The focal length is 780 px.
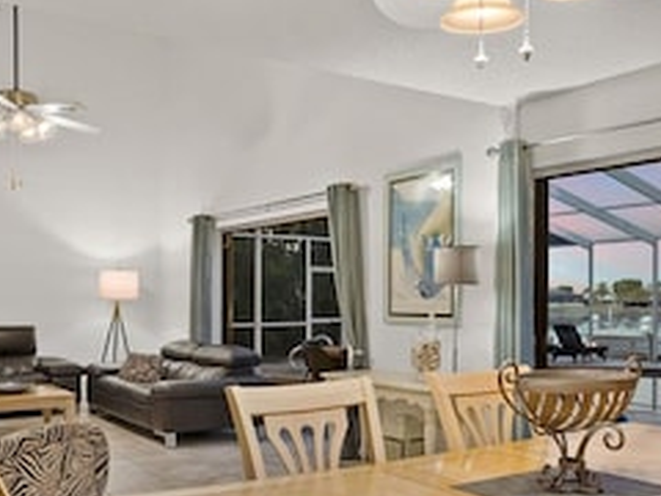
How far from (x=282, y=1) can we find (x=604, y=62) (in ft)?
5.29

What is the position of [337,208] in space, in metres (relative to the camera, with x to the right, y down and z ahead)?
(0.05, -0.30, 6.20)

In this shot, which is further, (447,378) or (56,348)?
(56,348)

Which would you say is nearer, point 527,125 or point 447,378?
point 447,378

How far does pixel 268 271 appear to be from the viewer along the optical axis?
27.4ft

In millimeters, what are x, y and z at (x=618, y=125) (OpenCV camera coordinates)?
(1468, -617, 4078)

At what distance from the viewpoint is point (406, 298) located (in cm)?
564

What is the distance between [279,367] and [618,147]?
12.0 feet

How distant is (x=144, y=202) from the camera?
8883mm

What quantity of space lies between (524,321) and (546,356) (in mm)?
407

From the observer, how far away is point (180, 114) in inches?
347

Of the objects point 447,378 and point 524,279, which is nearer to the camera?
point 447,378

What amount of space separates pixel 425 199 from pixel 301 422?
345cm

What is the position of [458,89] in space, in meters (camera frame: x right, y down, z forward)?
(0.67, -0.82, 4.17)

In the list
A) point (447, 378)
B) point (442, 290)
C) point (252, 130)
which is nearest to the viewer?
point (447, 378)

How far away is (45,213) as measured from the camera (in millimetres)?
8299

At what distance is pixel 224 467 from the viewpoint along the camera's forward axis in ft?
17.1

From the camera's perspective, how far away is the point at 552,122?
4.42m

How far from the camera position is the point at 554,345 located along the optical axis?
5800 millimetres

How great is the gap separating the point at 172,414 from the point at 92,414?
1.91 meters

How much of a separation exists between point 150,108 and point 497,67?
19.6 feet

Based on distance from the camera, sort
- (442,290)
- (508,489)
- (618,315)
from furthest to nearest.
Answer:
(618,315) > (442,290) > (508,489)

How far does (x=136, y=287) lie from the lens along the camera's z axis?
8174 mm
